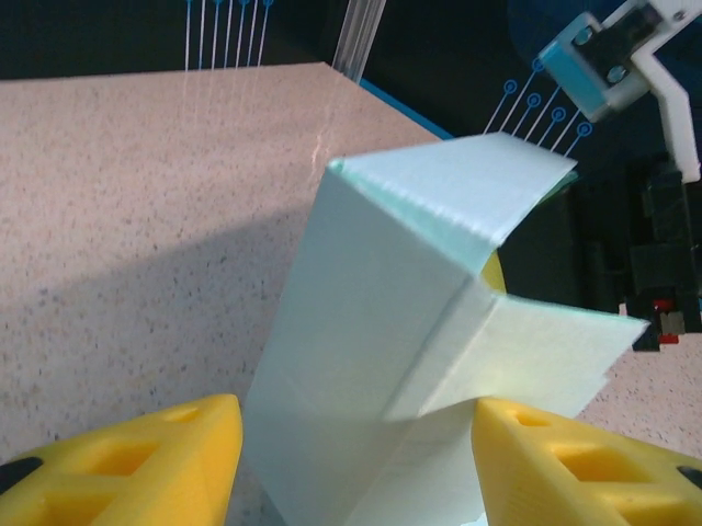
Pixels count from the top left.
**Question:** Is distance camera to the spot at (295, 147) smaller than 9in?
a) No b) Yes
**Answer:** a) No

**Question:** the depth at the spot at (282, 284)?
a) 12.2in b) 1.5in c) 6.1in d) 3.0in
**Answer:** a) 12.2in

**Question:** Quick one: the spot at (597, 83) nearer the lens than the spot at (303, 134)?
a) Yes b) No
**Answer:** a) Yes

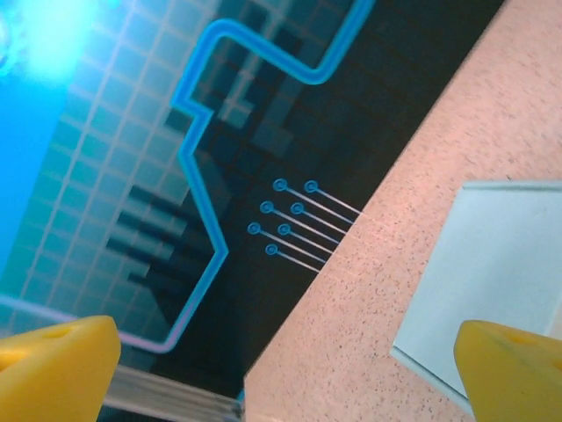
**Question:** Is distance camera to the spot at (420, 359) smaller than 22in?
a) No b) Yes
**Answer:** b) Yes

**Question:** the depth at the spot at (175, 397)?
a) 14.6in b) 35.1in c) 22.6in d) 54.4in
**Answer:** c) 22.6in

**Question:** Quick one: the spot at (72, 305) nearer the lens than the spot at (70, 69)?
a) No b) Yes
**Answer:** a) No

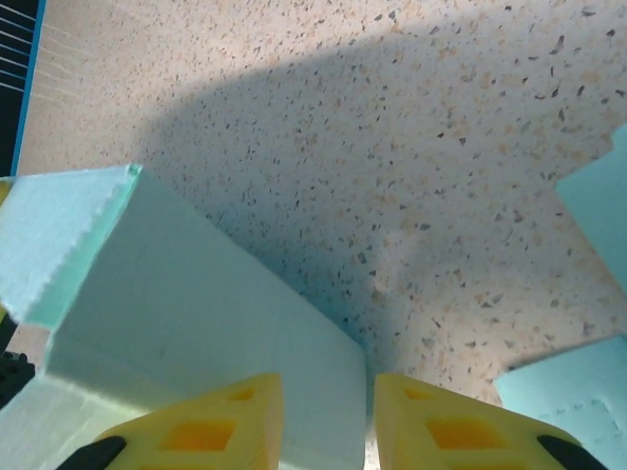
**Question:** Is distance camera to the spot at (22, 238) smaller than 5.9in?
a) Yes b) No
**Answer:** a) Yes

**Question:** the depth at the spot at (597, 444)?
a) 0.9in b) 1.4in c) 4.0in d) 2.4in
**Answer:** c) 4.0in

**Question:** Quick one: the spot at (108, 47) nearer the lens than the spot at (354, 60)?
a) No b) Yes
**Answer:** a) No

